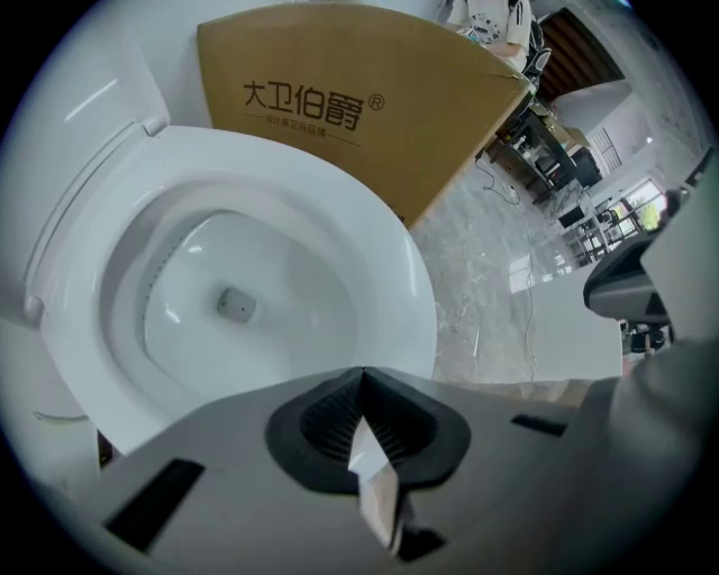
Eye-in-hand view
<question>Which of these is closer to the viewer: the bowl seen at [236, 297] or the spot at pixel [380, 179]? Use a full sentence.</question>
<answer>The bowl seen at [236, 297] and the spot at pixel [380, 179] differ in depth, and the closer of them is the bowl seen at [236, 297].</answer>
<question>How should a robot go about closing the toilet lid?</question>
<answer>Hold the lid by its free edge and lower it slowly so it doesn't slam.</answer>
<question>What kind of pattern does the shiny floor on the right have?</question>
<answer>Grey marble-like veining</answer>
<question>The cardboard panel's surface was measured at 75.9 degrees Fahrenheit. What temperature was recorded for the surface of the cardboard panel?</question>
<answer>75.9 degrees Fahrenheit</answer>
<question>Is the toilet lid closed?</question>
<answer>No, the lid is raised and the bowl is open to view.</answer>
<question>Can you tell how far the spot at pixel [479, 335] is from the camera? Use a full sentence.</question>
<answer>The spot at pixel [479, 335] has a depth from the camera of 66.1 centimetres.</answer>
